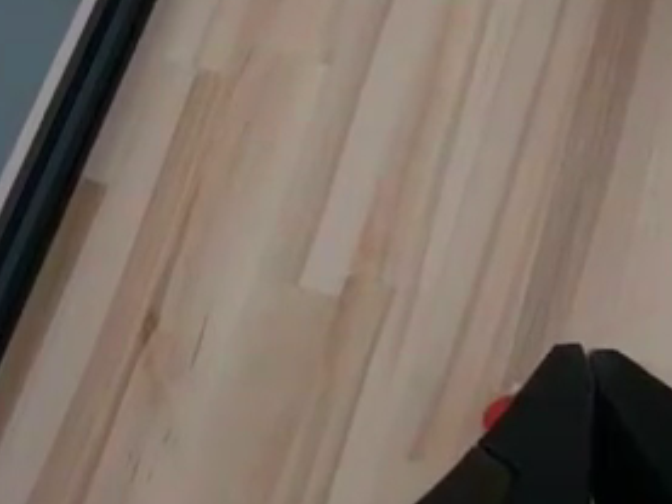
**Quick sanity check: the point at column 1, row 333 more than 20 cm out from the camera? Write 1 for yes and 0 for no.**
1

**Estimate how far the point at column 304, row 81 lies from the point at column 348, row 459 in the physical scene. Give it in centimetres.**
~20.6 cm

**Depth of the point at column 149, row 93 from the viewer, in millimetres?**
Maybe 465 mm.

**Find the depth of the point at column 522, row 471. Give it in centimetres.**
Depth: 6.8 cm.

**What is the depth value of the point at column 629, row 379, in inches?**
Approximately 3.5 in.

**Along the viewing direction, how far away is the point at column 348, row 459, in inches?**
It's roughly 15.4 in from the lens.

